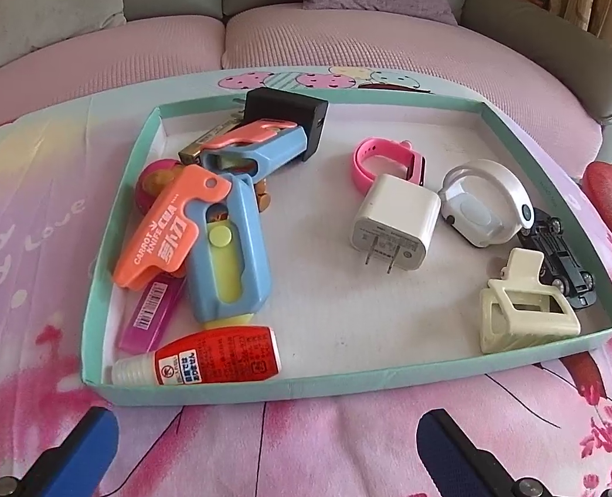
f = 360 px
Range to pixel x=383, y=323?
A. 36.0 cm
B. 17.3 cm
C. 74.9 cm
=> B. 17.3 cm
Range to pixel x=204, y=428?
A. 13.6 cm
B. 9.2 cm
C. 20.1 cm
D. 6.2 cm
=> A. 13.6 cm
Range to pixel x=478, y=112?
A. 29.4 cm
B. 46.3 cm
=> A. 29.4 cm
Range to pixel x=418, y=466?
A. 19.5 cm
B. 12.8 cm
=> B. 12.8 cm
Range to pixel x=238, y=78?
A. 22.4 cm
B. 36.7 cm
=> B. 36.7 cm
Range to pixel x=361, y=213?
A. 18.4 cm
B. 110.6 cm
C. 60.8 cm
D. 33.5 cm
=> A. 18.4 cm
